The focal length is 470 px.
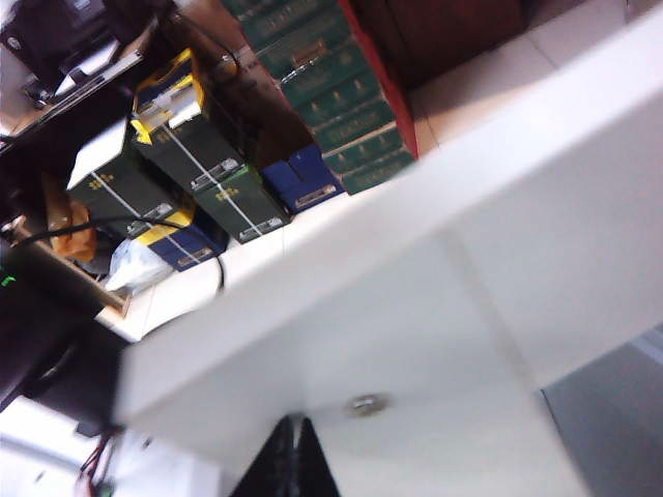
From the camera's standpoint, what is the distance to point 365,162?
122.5cm

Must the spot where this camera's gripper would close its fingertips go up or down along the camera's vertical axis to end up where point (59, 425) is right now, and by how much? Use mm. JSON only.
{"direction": "down", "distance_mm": 65}

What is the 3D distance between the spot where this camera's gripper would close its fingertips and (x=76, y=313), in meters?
0.219

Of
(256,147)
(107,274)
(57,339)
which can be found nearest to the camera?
(57,339)

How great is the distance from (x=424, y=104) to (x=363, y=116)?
412 millimetres

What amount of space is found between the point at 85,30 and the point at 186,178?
1.314 ft

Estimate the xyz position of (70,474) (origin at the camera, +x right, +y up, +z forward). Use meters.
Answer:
(-0.159, -0.136, 0.281)

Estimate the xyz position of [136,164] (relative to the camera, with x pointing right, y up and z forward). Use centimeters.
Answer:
(-52.3, 21.6, 123.0)

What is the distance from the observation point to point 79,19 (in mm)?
1048

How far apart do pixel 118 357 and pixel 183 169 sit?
1.019m

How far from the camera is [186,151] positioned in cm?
119.4

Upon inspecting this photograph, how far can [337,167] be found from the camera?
123.0cm

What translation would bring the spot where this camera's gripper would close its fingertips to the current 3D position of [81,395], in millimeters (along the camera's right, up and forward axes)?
(-137, -47, 174)

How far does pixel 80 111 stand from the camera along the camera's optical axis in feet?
4.186

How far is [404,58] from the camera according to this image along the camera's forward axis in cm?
143.1

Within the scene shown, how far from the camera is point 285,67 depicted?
0.994m

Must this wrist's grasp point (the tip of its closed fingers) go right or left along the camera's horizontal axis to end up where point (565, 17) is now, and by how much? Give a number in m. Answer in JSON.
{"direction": "right", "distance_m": 0.673}

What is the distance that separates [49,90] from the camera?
1165 millimetres

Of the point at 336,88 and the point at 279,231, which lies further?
the point at 279,231

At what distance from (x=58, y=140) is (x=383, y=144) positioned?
36.67 inches

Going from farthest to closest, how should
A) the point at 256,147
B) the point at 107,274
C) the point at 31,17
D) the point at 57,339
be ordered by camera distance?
the point at 107,274, the point at 256,147, the point at 31,17, the point at 57,339

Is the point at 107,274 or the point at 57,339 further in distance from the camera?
the point at 107,274

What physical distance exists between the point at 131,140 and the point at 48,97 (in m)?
0.210

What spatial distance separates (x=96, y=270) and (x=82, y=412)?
1611 millimetres

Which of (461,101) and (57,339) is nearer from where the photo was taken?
(57,339)

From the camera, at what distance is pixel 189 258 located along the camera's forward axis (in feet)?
5.131

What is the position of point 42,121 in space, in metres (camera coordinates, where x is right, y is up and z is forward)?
(-0.727, 0.310, 1.167)
